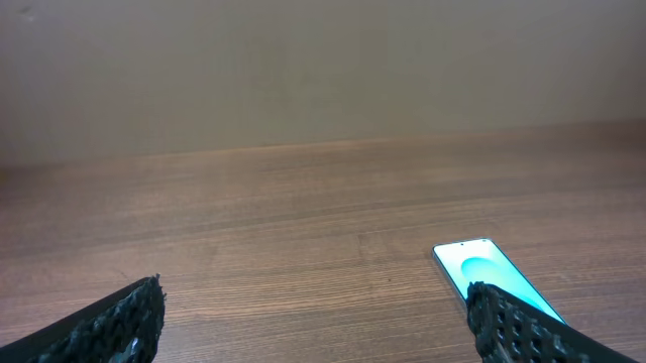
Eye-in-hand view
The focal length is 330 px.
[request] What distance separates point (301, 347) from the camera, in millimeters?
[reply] 263 mm.
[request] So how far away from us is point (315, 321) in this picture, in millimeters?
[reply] 283 mm.
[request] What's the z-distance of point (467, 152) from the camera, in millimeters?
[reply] 564 mm.
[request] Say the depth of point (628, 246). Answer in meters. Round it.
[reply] 0.35 m.
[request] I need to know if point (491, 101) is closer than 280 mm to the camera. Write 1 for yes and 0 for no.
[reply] 0
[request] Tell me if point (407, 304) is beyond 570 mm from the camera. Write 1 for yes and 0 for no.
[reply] 0
